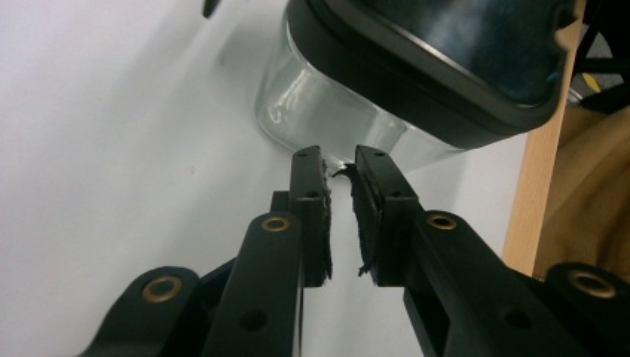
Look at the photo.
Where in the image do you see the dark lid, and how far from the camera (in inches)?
[446, 67], 3.2 inches

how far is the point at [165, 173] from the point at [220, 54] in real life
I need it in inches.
~2.4 inches.

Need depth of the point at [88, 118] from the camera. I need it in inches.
~5.1 inches.

